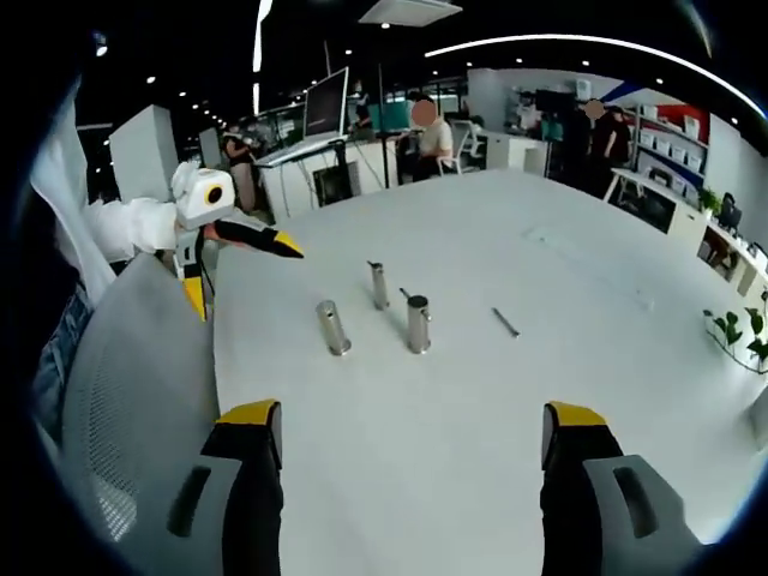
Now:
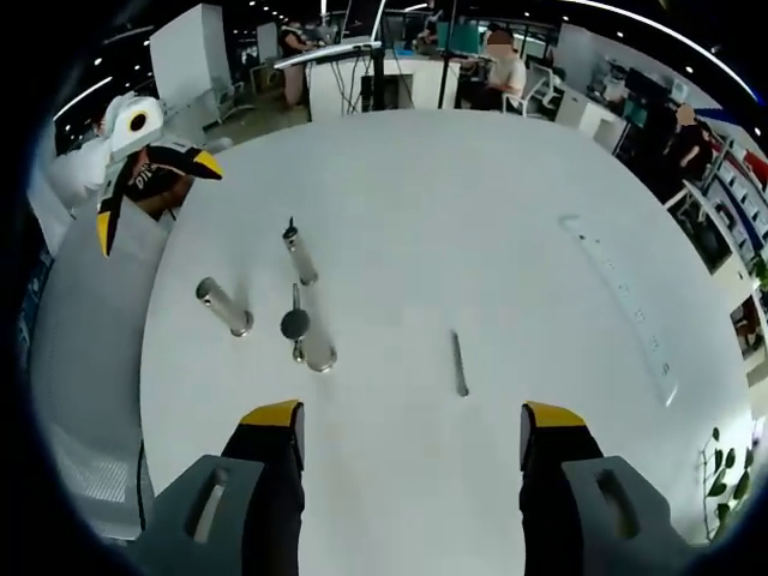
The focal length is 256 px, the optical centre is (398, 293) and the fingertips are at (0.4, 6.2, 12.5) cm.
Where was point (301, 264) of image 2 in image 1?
[382, 290]
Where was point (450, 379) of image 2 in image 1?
[505, 331]
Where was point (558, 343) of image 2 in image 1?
[557, 297]
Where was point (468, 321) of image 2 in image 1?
[499, 299]
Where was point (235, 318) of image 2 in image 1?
[340, 337]
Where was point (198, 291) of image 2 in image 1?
[320, 309]
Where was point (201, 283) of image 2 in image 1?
[320, 304]
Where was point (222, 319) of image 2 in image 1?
[328, 340]
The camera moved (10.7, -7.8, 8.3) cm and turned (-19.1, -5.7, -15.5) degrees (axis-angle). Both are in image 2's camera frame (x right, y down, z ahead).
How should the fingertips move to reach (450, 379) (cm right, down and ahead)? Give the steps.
In image 1: (505, 331)
Lens distortion: small
With the camera's turn undone = (505, 331) rotated by (19.1, 5.7, 15.5) degrees = (531, 278)
Parallax in y = 278 − 379 = -101 px
Pixels from centre = 278 − 293 = -15 px
Depth = (focal length × move down − pixels from centre × move ahead) / parallax = (256 × (-7.8) − (-15) × 8.3) / (-101) = (-1996.8 − (-124.5)) / (-101) = -1872.3 / (-101) = 18.5 cm
Right of the camera ≈ 4.0 cm
Down from the camera ≈ 6.6 cm
Offset = (right, down, depth) − fingertips = (4.0, 6.6, 18.5) − (0.4, 6.2, 12.5) = (3.6, 0.4, 6.0) cm
If I closed now, would that point be between the fingertips? no
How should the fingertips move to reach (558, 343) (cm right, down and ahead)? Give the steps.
In image 1: (557, 297)
Lens distortion: noticeable, but triangulation still works here
With the camera's turn undone = (557, 297) rotated by (19.1, 5.7, 15.5) degrees = (603, 259)
Parallax in y = 259 − 343 = -84 px
Pixels from centre = 259 − 293 = -34 px
Depth = (focal length × move down − pixels from centre × move ahead) / parallax = (256 × (-7.8) − (-34) × 8.3) / (-84) = (-1996.8 − (-282.2)) / (-84) = -1714.6 / (-84) = 20.4 cm
Right of the camera ≈ 15.1 cm
Down from the camera ≈ 4.7 cm
Offset = (right, down, depth) − fingertips = (15.1, 4.7, 20.4) − (0.4, 6.2, 12.5) = (14.7, -1.5, 7.9) cm
If I closed now, would that point be between the fingertips? no
